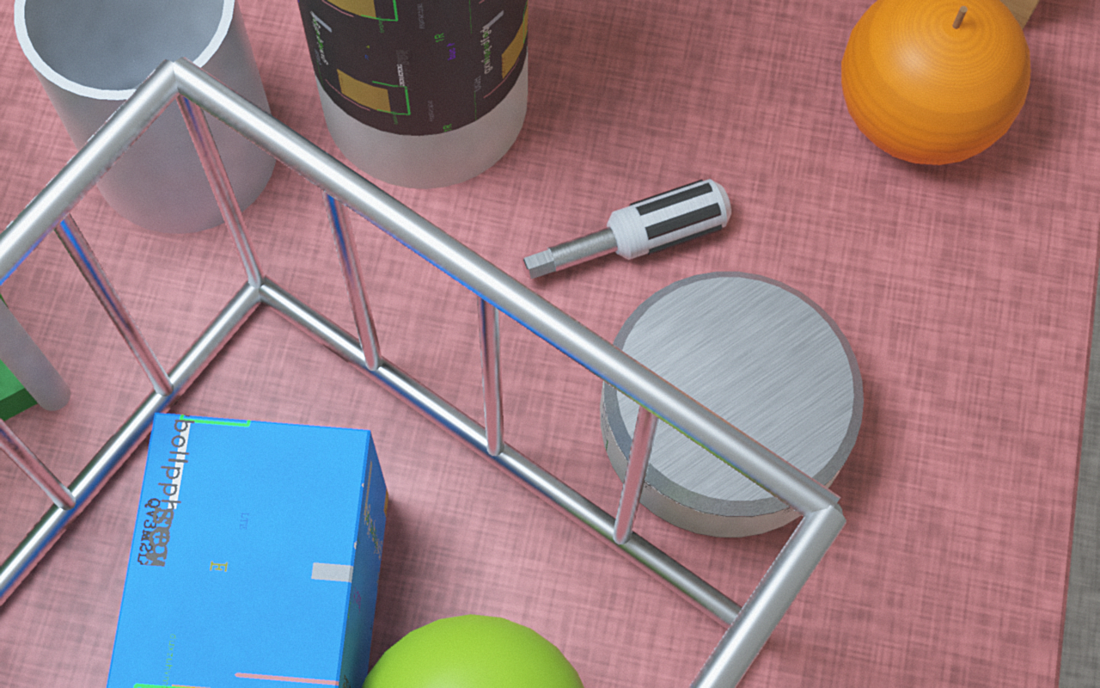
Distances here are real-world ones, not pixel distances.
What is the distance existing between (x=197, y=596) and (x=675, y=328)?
176 millimetres

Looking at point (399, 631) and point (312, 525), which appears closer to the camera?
point (312, 525)

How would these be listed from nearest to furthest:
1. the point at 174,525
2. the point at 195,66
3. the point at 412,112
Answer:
the point at 195,66, the point at 174,525, the point at 412,112

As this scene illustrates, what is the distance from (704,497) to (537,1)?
21.5 cm

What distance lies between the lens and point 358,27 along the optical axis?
487 millimetres

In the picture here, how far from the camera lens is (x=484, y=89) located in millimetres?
533

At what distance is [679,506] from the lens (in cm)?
51.3

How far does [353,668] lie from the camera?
1.576ft

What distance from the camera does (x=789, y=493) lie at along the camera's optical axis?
1.262 ft

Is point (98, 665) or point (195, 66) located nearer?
point (195, 66)

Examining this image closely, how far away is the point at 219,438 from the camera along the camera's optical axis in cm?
47.3

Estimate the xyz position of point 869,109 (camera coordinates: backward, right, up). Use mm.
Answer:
(-556, 111, 81)

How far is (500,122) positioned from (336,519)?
16.8 centimetres

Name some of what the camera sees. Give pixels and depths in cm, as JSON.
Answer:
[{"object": "can", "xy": [746, 379], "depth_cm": 52.1}]

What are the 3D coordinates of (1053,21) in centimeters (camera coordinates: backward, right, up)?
(-61.3, 19.2, 12.3)

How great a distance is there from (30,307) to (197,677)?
17.8 cm

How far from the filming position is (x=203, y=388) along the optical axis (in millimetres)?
554

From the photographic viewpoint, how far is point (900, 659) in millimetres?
524
